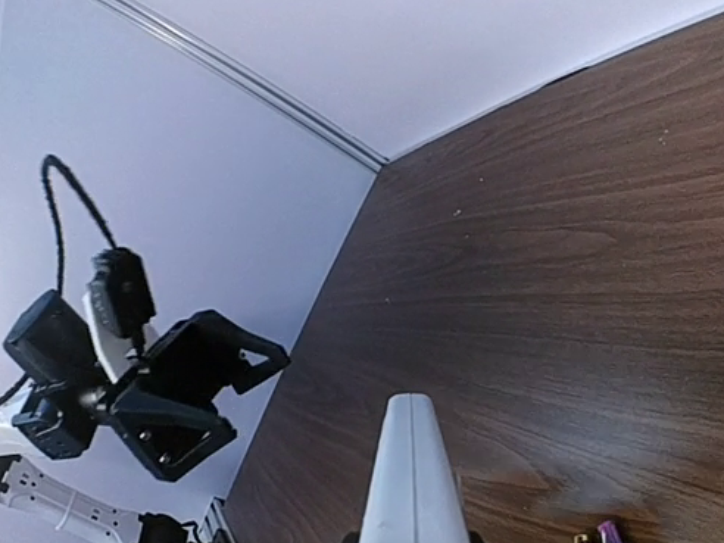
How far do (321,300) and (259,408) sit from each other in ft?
0.722

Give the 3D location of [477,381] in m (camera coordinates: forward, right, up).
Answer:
(0.401, 0.096, -0.092)

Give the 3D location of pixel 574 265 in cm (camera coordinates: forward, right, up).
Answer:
(36.9, 16.7, 0.5)

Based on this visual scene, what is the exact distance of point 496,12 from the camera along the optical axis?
523mm

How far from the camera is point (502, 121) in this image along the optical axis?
23.95 inches

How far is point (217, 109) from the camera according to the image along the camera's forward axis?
89.2 centimetres

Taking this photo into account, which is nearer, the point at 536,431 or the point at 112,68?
the point at 536,431

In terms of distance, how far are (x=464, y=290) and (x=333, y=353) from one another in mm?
265

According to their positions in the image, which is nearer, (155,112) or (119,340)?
(119,340)

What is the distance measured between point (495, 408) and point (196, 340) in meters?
0.227

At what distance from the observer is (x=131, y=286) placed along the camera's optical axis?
0.968ft

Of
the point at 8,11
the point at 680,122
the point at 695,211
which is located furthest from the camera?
the point at 8,11

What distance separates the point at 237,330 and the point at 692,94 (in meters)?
0.397

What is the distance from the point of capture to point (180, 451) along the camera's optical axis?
280mm

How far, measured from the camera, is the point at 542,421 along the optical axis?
0.319 meters

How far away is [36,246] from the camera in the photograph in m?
0.739

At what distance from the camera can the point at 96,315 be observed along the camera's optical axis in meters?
0.273

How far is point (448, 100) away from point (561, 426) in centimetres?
55.9

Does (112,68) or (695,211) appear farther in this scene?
(112,68)

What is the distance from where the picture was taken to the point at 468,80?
65.7cm

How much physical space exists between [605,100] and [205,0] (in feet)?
2.175

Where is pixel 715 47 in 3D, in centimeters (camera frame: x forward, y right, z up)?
(32.5, 30.0, 19.8)

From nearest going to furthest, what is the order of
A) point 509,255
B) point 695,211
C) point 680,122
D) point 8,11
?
point 695,211 < point 680,122 < point 509,255 < point 8,11
